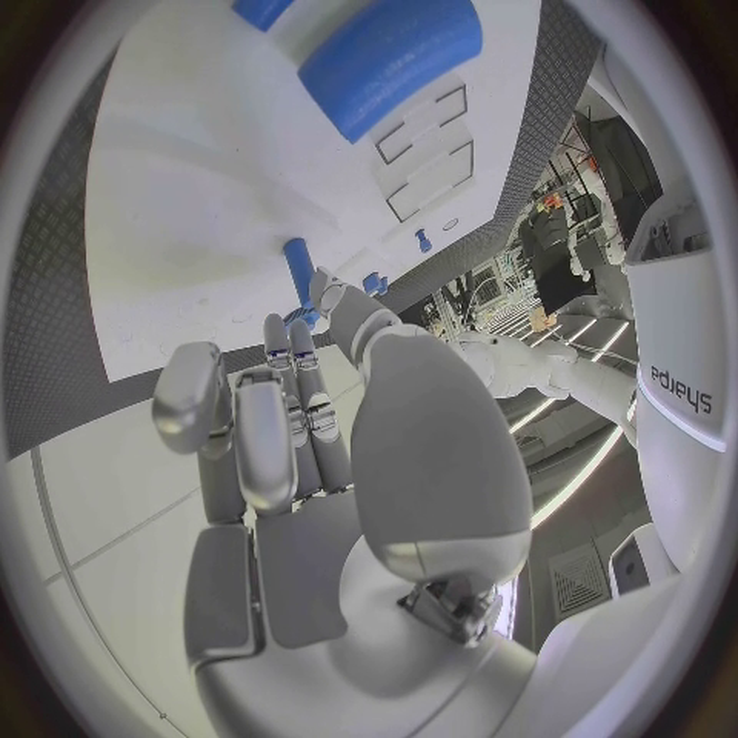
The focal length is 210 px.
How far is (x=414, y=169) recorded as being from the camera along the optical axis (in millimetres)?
108

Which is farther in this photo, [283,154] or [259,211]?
[259,211]

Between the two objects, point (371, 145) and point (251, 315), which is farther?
point (251, 315)

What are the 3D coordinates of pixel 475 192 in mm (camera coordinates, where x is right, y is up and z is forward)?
(127, 157, 180)

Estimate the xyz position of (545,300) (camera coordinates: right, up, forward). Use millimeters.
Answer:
(2222, 661, 1886)

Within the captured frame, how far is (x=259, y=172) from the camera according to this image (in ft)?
0.262

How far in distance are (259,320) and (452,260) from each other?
407 millimetres

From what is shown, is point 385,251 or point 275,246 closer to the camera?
point 275,246

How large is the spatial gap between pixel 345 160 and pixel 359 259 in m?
0.125

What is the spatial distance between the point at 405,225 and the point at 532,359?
0.400 m

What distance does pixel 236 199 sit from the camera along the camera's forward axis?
8.5 centimetres

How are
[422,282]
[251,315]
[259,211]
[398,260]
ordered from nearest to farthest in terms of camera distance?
[259,211] → [251,315] → [398,260] → [422,282]

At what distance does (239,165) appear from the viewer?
7.0cm

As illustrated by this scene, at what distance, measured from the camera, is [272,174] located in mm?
85

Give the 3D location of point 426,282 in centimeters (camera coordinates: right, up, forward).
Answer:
(16.4, 17.6, 49.6)

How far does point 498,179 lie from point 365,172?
175mm

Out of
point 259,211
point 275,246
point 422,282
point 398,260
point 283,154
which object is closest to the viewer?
point 283,154

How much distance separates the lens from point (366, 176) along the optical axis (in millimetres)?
117

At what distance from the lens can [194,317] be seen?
0.488 feet

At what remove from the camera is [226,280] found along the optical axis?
13.7 cm

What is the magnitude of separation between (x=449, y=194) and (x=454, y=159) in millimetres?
68

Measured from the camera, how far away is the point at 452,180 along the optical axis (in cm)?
12.3

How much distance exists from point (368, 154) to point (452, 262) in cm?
40.3
